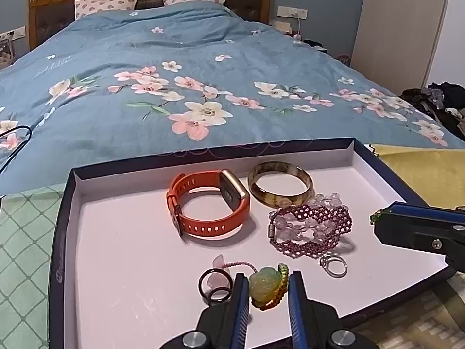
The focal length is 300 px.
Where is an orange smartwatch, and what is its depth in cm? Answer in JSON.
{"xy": [234, 193], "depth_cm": 23.9}
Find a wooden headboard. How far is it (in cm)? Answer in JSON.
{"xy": [51, 5], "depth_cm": 128.9}
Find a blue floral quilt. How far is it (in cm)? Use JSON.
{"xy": [124, 83], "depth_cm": 56.3}
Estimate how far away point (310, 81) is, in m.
0.918
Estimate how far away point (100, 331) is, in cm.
15.2
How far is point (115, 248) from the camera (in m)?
0.203
